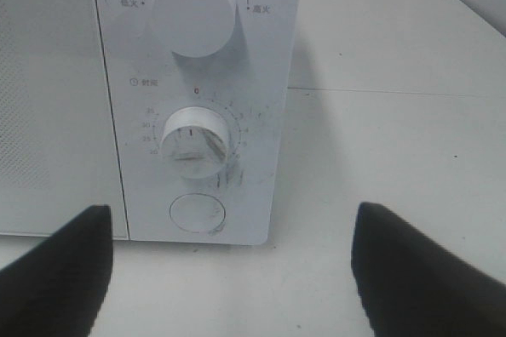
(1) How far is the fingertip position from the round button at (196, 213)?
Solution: 15.6 cm
